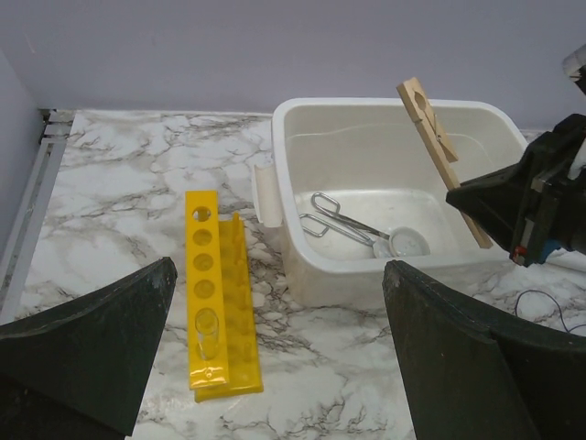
Question: what's the real distance the surface at (492, 165) to the surface at (322, 309)
Answer: Looks like 31 centimeters.

Question: How far away does the surface at (520, 389) sit from the point where this was shot?
Answer: Roughly 6 centimeters from the viewpoint.

Question: Between the surface at (566, 134) and the surface at (58, 368), which is nearer the lens?
Answer: That's the surface at (58, 368).

